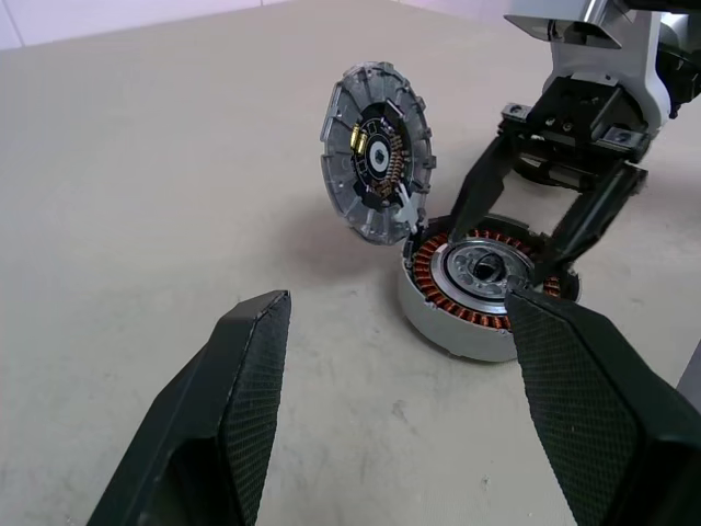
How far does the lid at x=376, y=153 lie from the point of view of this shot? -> It's roughly 20 centimetres from the lens.
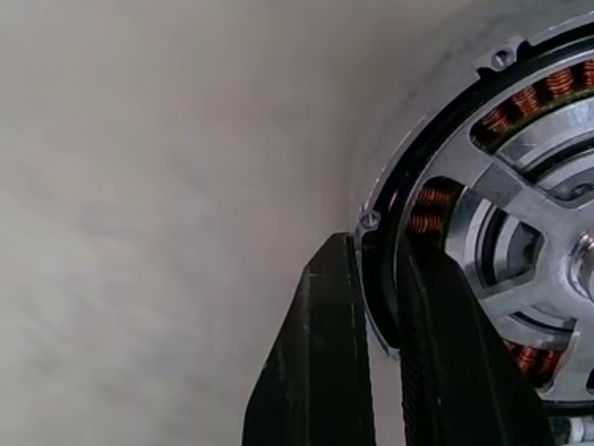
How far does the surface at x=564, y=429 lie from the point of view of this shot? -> It's roughly 11 centimetres from the lens.
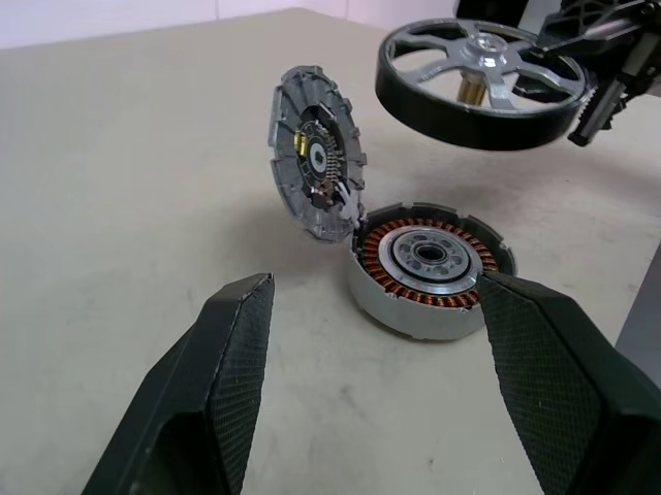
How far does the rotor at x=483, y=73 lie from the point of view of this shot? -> It's roughly 16 centimetres from the lens.
